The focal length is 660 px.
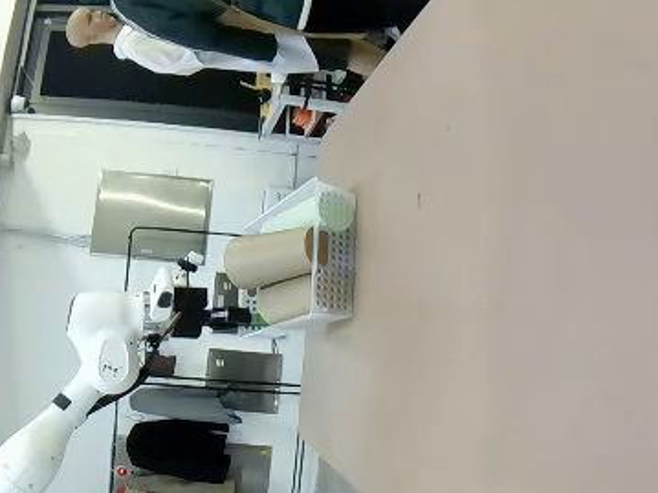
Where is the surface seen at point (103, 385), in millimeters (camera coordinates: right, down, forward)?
(-377, 230, 1054)

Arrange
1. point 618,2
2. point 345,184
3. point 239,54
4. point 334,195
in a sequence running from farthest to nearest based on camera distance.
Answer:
point 239,54
point 345,184
point 334,195
point 618,2

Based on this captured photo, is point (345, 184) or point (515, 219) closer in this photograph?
point (515, 219)

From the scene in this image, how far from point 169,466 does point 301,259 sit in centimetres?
335.5

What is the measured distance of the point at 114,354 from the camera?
104.9cm

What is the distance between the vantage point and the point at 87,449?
157.79 inches

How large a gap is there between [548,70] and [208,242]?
4030 mm

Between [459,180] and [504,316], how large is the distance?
170mm

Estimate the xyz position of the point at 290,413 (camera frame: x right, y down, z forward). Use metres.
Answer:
(-0.245, 1.093, 4.276)

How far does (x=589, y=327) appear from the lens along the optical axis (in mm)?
405

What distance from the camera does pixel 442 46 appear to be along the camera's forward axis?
2.311 feet

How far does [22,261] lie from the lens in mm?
4126

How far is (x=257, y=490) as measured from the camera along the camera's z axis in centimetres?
417.0

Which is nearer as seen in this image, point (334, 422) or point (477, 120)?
point (477, 120)

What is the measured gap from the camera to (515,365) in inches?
19.27

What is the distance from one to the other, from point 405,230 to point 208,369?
142.61 inches

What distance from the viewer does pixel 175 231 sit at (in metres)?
4.354

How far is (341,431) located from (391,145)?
16.32 inches

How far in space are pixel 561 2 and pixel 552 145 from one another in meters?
0.112

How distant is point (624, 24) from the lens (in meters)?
0.390

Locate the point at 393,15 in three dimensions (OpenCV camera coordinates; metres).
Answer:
(0.231, -0.790, 2.184)

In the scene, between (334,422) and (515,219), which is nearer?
(515,219)

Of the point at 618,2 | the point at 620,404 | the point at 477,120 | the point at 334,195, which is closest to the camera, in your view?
the point at 620,404
